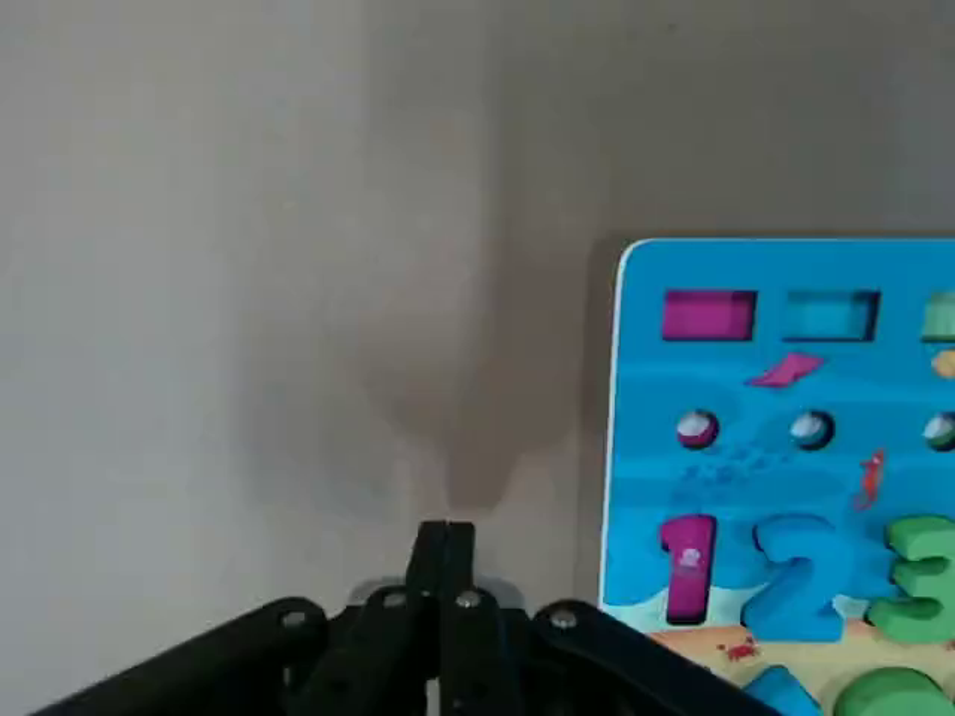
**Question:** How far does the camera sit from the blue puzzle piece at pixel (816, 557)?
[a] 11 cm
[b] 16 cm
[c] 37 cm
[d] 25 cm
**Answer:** [b] 16 cm

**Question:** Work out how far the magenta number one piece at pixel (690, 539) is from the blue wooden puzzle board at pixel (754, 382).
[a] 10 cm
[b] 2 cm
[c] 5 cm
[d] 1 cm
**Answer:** [c] 5 cm

